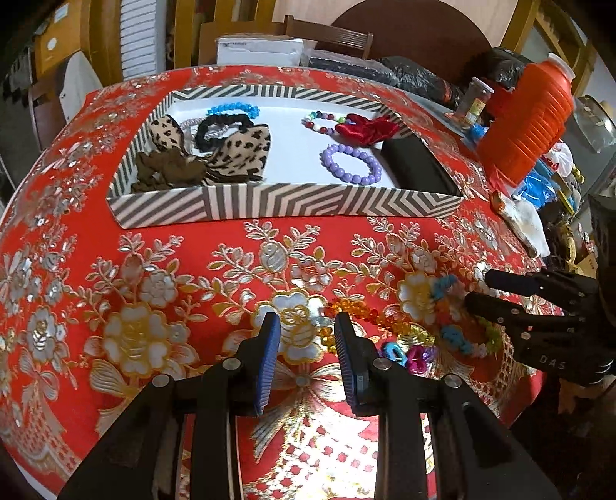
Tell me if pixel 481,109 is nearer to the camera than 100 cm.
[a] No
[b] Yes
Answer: [b] Yes
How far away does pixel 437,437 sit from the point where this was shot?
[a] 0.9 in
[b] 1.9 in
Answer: [b] 1.9 in
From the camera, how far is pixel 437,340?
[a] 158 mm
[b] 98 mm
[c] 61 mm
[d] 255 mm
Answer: [a] 158 mm
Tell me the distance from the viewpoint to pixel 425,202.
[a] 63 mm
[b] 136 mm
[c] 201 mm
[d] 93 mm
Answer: [c] 201 mm
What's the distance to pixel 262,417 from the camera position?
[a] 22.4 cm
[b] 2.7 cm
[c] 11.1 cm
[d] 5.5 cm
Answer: [c] 11.1 cm
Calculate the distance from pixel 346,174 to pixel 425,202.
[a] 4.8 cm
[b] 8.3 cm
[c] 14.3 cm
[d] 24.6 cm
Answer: [b] 8.3 cm
